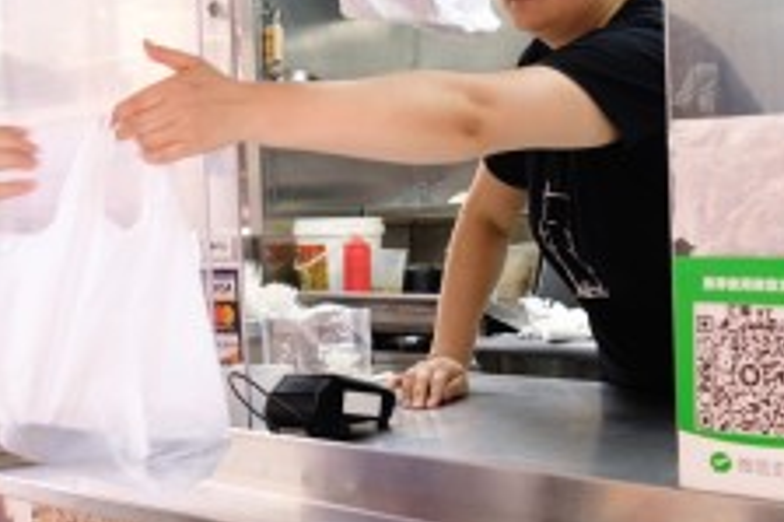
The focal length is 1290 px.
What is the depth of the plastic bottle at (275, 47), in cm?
226.8
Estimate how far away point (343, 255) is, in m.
3.158
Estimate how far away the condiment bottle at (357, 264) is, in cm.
339.3
